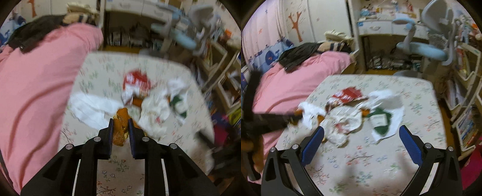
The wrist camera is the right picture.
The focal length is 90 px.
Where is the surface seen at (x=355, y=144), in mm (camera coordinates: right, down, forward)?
(-15, 104, 205)

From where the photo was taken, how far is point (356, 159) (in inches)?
6.95

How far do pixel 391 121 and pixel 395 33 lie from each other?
1108 millimetres

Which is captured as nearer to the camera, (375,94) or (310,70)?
(375,94)

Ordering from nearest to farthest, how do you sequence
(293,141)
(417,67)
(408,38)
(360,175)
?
1. (360,175)
2. (293,141)
3. (408,38)
4. (417,67)

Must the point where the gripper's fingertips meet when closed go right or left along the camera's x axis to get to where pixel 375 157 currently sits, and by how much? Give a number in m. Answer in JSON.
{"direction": "right", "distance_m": 0.029}

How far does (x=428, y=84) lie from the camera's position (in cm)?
33.3

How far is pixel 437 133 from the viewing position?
0.178 m

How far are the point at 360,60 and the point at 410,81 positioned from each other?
0.984m

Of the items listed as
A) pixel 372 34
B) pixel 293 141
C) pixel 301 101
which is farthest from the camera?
pixel 372 34

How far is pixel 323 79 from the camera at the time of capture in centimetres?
47.2

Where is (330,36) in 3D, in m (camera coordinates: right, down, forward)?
(-0.349, -0.742, 0.829)

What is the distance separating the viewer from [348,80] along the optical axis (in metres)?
0.417

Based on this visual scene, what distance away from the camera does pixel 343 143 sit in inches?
8.17

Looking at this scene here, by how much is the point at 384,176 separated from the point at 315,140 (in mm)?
157

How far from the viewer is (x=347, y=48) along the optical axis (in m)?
0.818

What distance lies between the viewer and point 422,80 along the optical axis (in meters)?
0.351

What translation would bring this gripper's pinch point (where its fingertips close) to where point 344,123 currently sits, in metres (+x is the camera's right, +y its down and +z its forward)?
(-0.044, 0.020, 0.097)

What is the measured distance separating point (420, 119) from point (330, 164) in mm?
266

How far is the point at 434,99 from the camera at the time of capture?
263 millimetres

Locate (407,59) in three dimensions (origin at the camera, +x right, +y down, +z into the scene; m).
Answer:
(0.756, -0.682, 1.275)

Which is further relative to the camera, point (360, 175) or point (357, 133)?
point (357, 133)

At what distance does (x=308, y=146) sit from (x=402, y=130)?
0.104 m

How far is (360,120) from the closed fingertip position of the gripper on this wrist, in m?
0.109

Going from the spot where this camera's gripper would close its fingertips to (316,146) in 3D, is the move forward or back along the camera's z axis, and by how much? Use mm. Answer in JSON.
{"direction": "back", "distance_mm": 48}

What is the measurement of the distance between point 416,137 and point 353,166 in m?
0.154

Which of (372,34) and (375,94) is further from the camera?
(372,34)
